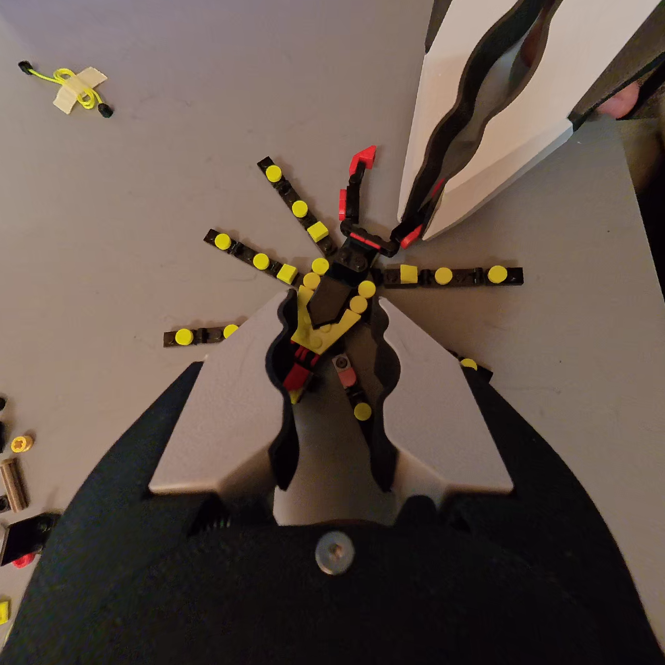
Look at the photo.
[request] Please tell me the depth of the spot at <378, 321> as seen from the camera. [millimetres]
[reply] 126 millimetres
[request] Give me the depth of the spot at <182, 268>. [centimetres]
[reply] 17.8 centimetres
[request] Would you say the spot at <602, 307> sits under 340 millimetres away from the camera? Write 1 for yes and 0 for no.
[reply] 1
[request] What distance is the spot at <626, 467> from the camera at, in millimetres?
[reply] 138 millimetres
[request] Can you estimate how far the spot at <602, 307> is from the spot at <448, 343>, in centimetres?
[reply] 7.6 centimetres
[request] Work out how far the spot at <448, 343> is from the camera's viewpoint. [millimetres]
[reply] 157 millimetres
